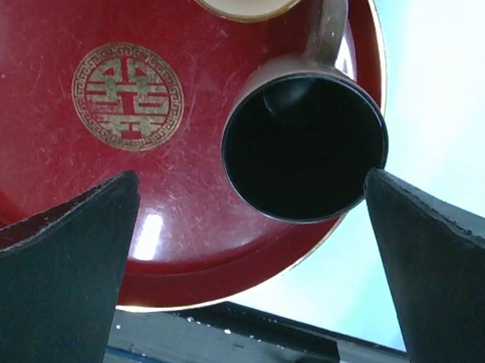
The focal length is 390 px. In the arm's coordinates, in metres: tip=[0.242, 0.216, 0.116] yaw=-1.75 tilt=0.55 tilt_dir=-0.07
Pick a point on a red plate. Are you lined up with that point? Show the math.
Red plate: at (19, 1)
Going straight down, the gripper lands at: (253, 135)
Gap right in the image ~ -0.135 m
Gap up in the image ~ 0.060 m
Image right, in the arm's axes = (cos(yaw), sin(yaw)) = (cos(-1.75), sin(-1.75)) = (-0.178, -0.984)
Image up, in the arm's axes = (-sin(yaw), cos(yaw)) = (0.984, -0.178)
Move = gap right * image right + gap up * image up = -0.135 * (-0.178, -0.984) + 0.060 * (0.984, -0.178) = (0.083, 0.122) m
Goal = tip + move = (0.242, 0.216) + (0.083, 0.122) = (0.325, 0.338) m
Distance to move = sqrt(0.083**2 + 0.122**2) = 0.148 m
Lined up (within 0.02 m)? 0.148 >= 0.02, so no
